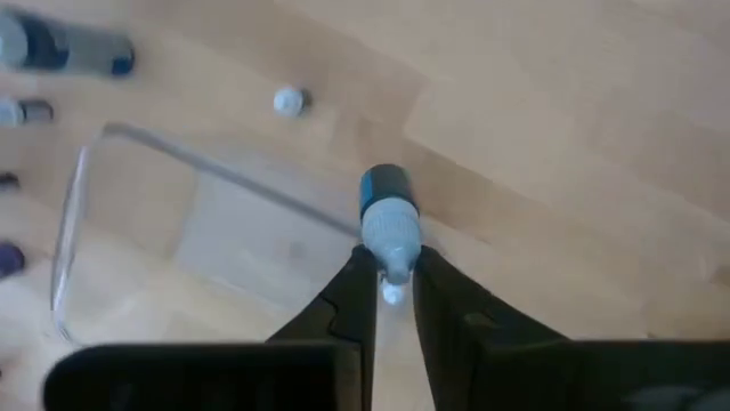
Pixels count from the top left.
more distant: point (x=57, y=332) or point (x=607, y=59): point (x=57, y=332)
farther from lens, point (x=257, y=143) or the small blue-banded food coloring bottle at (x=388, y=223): point (x=257, y=143)
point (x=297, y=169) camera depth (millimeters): 293
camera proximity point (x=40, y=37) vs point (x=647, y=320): point (x=40, y=37)
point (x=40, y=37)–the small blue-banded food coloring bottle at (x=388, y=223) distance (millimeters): 244
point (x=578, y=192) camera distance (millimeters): 271
